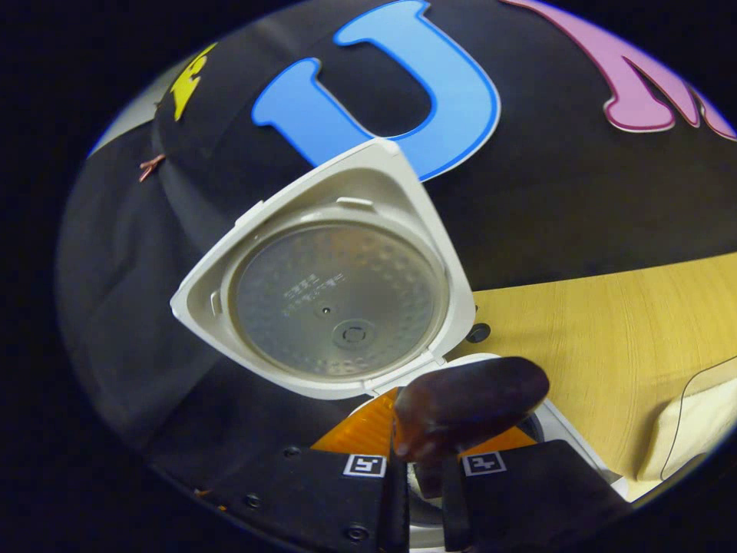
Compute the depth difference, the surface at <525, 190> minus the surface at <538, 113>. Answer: roughly 92 mm
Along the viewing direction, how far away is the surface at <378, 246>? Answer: roughly 170 mm
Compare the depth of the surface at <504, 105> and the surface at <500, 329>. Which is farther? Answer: the surface at <500, 329>
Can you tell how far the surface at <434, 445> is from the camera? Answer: roughly 64 mm
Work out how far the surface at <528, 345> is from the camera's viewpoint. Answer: roughly 349 mm
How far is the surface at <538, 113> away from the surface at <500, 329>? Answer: roughly 423 mm
